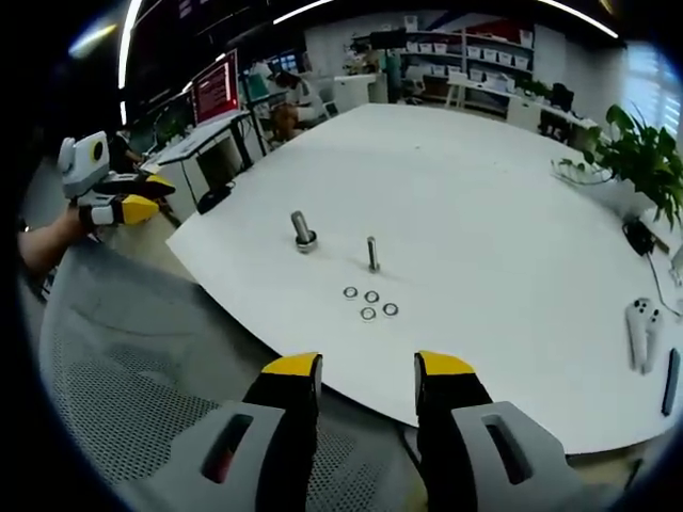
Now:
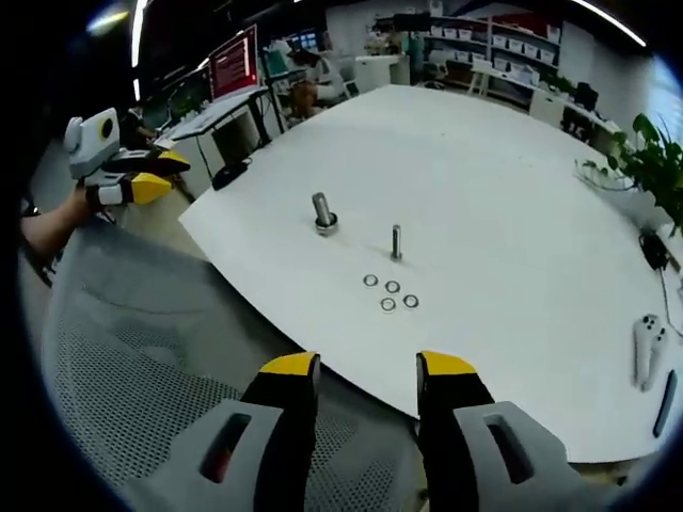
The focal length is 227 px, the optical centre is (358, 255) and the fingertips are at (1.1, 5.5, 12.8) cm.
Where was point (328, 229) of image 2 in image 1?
[308, 246]
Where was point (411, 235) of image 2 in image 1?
[388, 246]
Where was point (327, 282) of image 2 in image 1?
[308, 296]
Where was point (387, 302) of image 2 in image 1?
[367, 312]
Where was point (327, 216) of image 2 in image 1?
[306, 233]
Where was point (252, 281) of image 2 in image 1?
[238, 300]
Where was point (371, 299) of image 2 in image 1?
[352, 309]
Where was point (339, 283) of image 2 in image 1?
[320, 296]
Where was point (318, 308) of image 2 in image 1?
[301, 322]
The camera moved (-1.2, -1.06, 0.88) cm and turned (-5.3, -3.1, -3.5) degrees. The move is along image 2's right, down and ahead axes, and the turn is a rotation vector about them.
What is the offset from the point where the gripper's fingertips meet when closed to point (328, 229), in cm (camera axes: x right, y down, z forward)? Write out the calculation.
In image 1: (308, 246)
Lens distortion: small
Corrected for the turn = (308, 246) rotated by (5.3, 3.1, 3.5) degrees = (322, 222)
Disparity in y = 222 - 229 = -7 px, too small to triangulate
Depth by eye ≈ 34.0 cm
Right of the camera = (x - centre x) · depth / focal length = (328 - 358) · 34.0 / 227 = -4.5 cm
Down from the camera = (y - centre y) · depth / focal length = (229 - 255) · 34.0 / 227 = -3.9 cm
Offset = (right, down, depth) - fingertips = (-4.5, -3.9, 34.0) - (1.1, 5.5, 12.8) = (-5.6, -9.4, 21.2) cm
Between the fingers? no
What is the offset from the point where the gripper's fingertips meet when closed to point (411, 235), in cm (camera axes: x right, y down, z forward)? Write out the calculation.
In image 1: (388, 246)
Lens distortion: small
Corrected for the turn = (388, 246) rotated by (5.3, 3.1, 3.5) degrees = (402, 227)
Disparity in x = 402 - 411 = -9 px, too small to triangulate
Depth by eye ≈ 32.9 cm
Right of the camera ≈ 7.9 cm
Down from the camera ≈ -3.0 cm
Offset = (right, down, depth) - fingertips = (7.9, -3.0, 32.9) - (1.1, 5.5, 12.8) = (6.8, -8.5, 20.1) cm
Between the fingers? no
